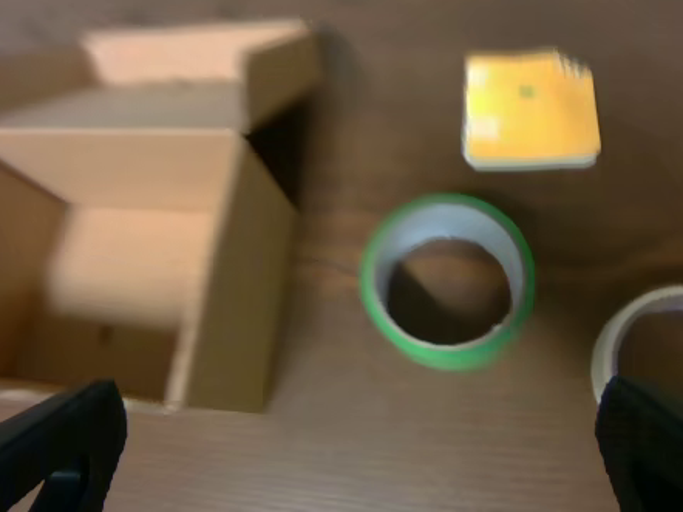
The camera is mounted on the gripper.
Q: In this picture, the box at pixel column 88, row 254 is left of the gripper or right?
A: left
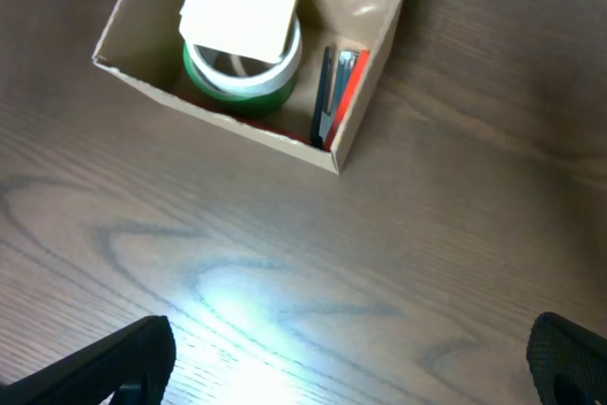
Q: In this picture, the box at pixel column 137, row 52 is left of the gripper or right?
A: left
